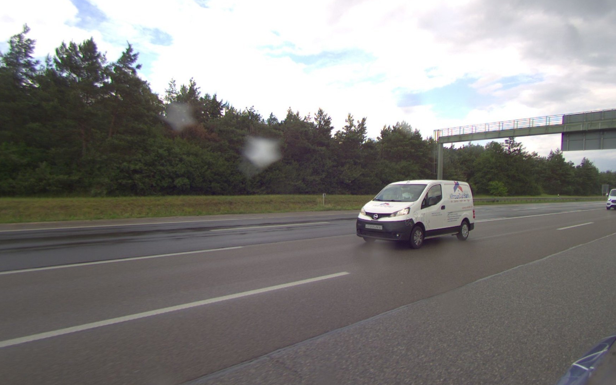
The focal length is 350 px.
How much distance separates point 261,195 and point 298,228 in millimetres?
18337

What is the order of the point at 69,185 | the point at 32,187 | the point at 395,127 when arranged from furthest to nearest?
the point at 395,127, the point at 69,185, the point at 32,187

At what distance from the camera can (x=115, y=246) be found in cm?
897

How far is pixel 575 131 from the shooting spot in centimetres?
3539

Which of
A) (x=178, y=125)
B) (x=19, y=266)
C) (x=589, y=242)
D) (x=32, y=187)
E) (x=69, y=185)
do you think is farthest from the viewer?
(x=178, y=125)

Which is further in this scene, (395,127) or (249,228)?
(395,127)

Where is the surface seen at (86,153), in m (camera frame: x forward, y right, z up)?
(23.39, -14.92, 2.50)

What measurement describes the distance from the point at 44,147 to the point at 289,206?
19.1 m

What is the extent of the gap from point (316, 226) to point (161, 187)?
16911mm

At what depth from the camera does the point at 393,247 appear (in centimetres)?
936

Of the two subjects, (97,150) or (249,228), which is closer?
(249,228)

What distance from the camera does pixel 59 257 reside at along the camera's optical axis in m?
7.41

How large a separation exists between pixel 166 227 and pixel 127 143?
15154 mm

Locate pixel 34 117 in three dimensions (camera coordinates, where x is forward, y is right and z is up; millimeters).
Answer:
(25321, -19927, 5271)

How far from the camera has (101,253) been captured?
7.97 meters

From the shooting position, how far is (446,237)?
37.1ft

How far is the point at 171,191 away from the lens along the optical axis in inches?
1067

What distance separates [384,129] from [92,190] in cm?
4323

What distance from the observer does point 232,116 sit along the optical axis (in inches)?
1420

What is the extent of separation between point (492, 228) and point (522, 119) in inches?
1199

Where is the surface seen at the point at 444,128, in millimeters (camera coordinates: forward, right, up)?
(44814, 17207, 7856)

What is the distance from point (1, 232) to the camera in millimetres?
11424

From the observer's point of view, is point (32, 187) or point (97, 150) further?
point (97, 150)
